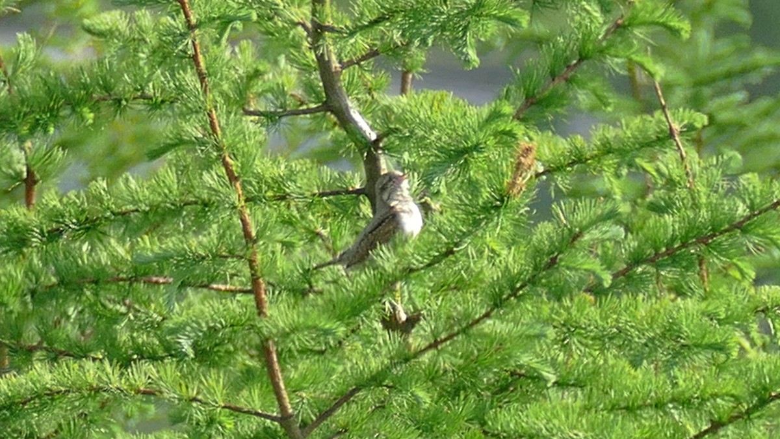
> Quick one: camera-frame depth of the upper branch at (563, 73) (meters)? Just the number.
1.79
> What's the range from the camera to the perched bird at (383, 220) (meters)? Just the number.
1.83
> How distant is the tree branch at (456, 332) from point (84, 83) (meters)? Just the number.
0.49
